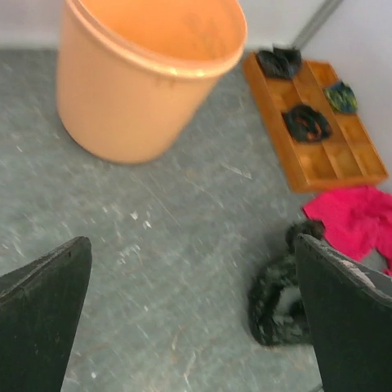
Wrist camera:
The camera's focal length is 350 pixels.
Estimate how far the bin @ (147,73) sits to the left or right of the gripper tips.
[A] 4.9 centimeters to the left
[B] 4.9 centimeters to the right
[A] 4.9 centimeters to the left
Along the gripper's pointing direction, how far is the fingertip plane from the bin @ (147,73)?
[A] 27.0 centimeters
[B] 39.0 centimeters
[A] 27.0 centimeters
